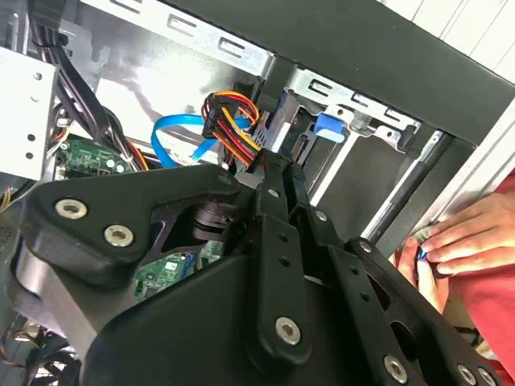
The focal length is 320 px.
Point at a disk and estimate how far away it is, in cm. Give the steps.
Pixel: (329, 125)
Opposite edges: (327, 139), (334, 117)
Size in the image = sqrt((334 - 327)^2 + (139 - 117)^2) = 23 px
True size: about 1.3 cm
Distance = focal length * true size / size in the image = 320 * 1.3 / 23 = 18.1 cm
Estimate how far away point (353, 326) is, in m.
0.073
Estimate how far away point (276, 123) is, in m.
0.203
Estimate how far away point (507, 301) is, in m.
0.588
